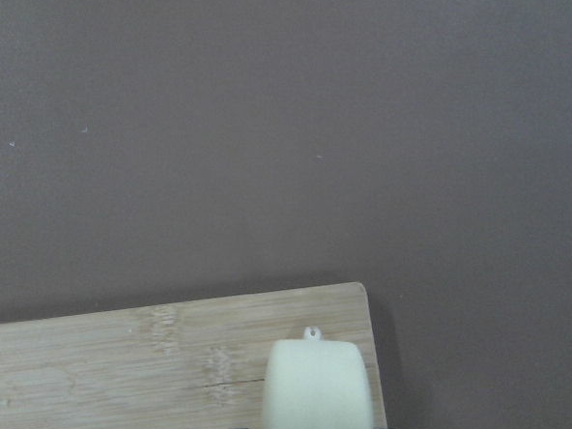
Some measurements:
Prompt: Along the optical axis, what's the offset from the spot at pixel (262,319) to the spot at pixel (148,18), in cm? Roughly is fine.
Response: 5 centimetres

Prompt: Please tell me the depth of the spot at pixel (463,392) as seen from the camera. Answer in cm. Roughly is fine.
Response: 20 centimetres

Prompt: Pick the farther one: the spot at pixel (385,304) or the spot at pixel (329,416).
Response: The spot at pixel (385,304)

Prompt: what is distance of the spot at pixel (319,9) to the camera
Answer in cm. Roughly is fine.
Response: 23 centimetres

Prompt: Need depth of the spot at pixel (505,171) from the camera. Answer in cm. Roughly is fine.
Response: 21 centimetres

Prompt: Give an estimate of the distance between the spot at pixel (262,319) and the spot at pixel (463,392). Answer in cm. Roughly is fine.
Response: 9 centimetres

